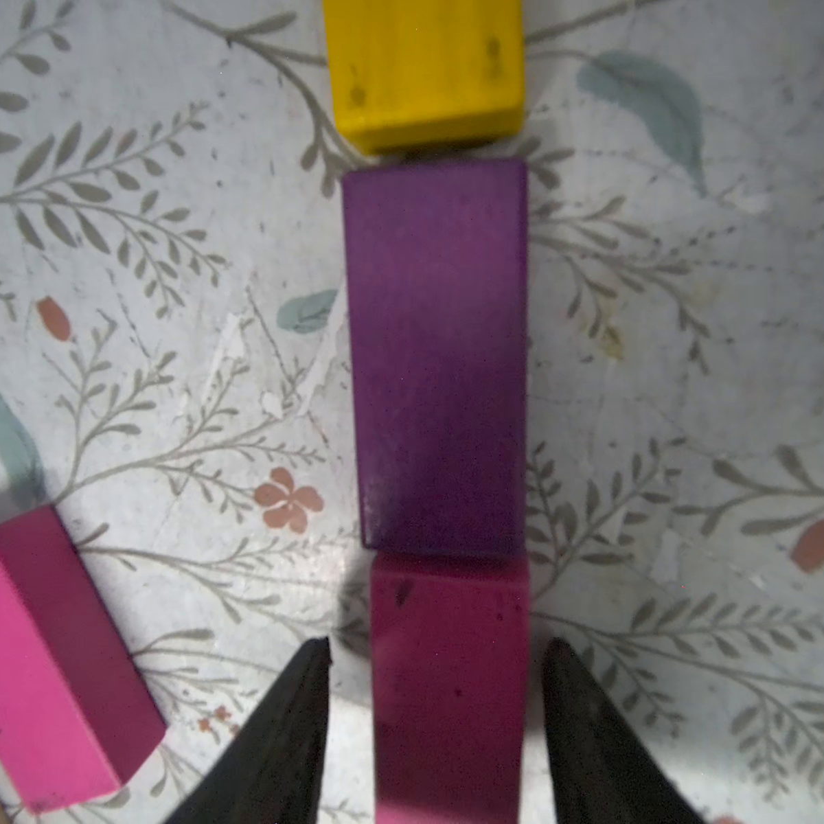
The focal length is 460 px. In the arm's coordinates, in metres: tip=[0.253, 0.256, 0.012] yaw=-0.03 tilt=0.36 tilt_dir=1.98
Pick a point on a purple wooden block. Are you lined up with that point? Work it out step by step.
Purple wooden block: pixel (436, 356)
Going straight down, the gripper lands at: (442, 667)
Gap right in the picture ≈ 0.000 m
Gap up in the picture ≈ 0.060 m
Picture right, in the arm's axes = (cos(yaw), sin(yaw)) = (cos(-0.03), sin(-0.03)) = (1.000, -0.030)
Picture up, in the arm's axes = (-sin(yaw), cos(yaw)) = (0.030, 1.000)
Move = gap right × picture right + gap up × picture up = 0.000 × (1.000, -0.030) + 0.060 × (0.030, 1.000) = (0.002, 0.060) m
Goal = tip + move = (0.253, 0.256) + (0.002, 0.060) = (0.255, 0.316) m
Distance to move = √(0.002² + 0.060²) = 0.060 m
Lined up (within 0.02 m)? 0.060 ≥ 0.02, so no
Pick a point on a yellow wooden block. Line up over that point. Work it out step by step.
Yellow wooden block: pixel (426, 71)
Going straight down, the gripper lands at: (442, 667)
Gap right in the picture ≈ -0.001 m
Gap up in the picture ≈ 0.098 m
Picture right, in the arm's axes = (cos(yaw), sin(yaw)) = (cos(-0.03), sin(-0.03)) = (1.000, -0.030)
Picture up, in the arm's axes = (-sin(yaw), cos(yaw)) = (0.030, 1.000)
Move = gap right × picture right + gap up × picture up = -0.001 × (1.000, -0.030) + 0.098 × (0.030, 1.000) = (0.002, 0.098) m
Goal = tip + move = (0.253, 0.256) + (0.002, 0.098) = (0.255, 0.354) m
Distance to move = √(0.002² + 0.098²) = 0.098 m
Lined up before the move (within 0.02 m)? 0.098 ≥ 0.02, so no
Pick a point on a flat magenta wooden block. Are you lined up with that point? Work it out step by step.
Flat magenta wooden block: pixel (450, 677)
Going straight down, the gripper lands at: (442, 667)
Gap right in the picture ≈ 0.003 m
Gap up in the picture ≈ 0.007 m (measured in the arm's xy plane; from this camera angle, the point appears below the landing spot)
Picture right, in the arm's axes = (cos(yaw), sin(yaw)) = (cos(-0.03), sin(-0.03)) = (1.000, -0.030)
Picture up, in the arm's axes = (-sin(yaw), cos(yaw)) = (0.030, 1.000)
Move = gap right × picture right + gap up × picture up = 0.003 × (1.000, -0.030) + 0.007 × (0.030, 1.000) = (0.003, 0.007) m
Goal = tip + move = (0.253, 0.256) + (0.003, 0.007) = (0.256, 0.263) m
Distance to move = √(0.003² + 0.007²) = 0.008 m
Lined up (within 0.02 m)? 0.008 < 0.02, so yes
